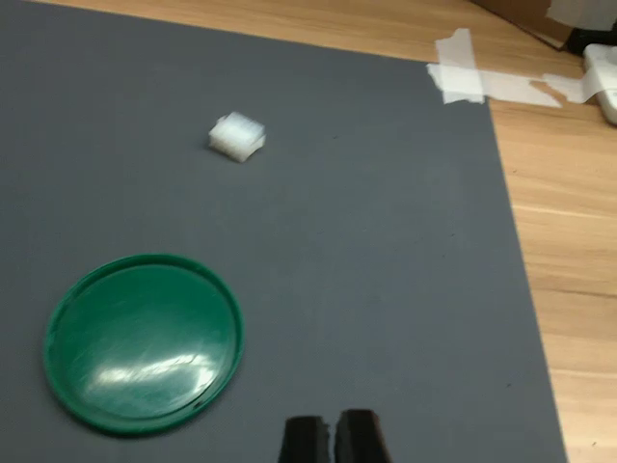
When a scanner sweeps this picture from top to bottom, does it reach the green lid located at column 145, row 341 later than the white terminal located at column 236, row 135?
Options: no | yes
yes
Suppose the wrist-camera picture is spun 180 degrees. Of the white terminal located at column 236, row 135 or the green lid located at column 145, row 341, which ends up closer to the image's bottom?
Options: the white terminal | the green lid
the white terminal
